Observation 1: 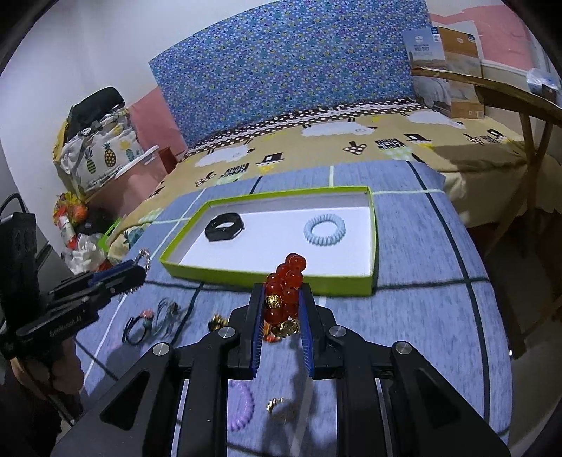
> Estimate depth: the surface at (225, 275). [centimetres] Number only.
23.1
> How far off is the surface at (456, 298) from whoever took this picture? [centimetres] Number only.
14.8
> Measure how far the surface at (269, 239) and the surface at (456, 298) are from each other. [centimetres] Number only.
24.0
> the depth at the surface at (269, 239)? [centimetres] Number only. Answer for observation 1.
29.4
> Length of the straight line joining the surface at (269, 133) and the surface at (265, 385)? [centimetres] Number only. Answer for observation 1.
113.1
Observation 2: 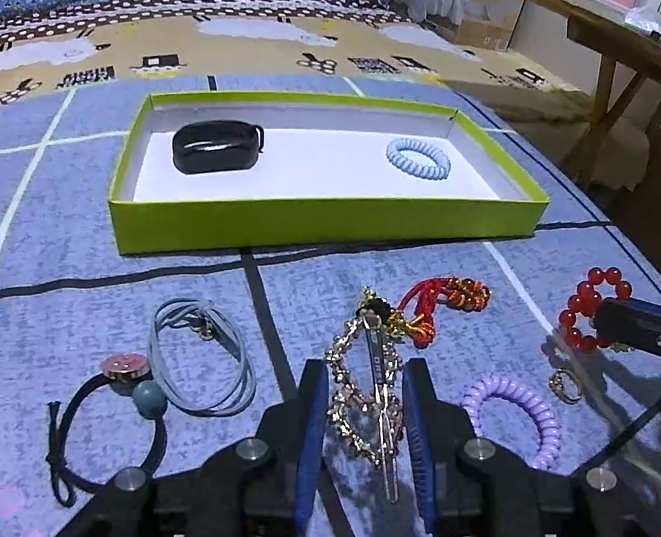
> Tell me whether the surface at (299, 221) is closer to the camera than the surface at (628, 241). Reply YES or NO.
YES
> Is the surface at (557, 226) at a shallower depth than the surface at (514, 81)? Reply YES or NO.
YES
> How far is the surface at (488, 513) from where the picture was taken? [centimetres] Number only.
5.5
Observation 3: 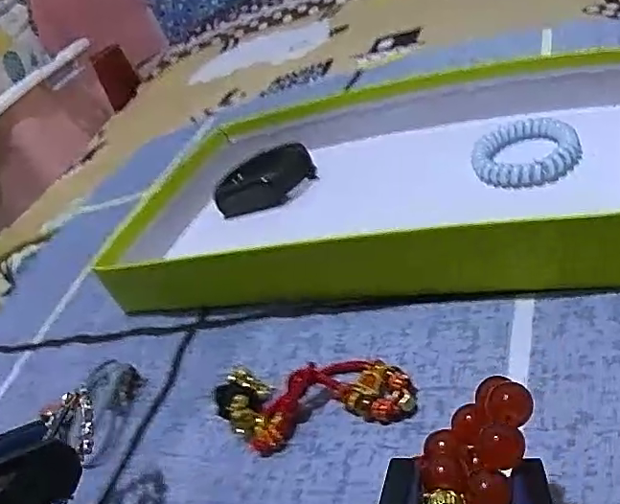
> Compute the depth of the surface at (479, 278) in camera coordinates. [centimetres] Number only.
20.4
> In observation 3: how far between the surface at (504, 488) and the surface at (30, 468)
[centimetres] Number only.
13.8
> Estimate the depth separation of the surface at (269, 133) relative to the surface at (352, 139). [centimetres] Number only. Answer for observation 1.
35.1
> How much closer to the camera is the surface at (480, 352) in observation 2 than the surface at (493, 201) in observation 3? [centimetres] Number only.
6.0
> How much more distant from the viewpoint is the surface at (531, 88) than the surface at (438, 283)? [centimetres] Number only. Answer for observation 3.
8.5
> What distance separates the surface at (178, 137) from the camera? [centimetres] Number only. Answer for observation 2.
26.1
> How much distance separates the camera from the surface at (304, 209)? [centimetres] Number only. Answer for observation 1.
32.3
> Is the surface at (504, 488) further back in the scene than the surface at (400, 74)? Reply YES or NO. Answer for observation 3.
NO
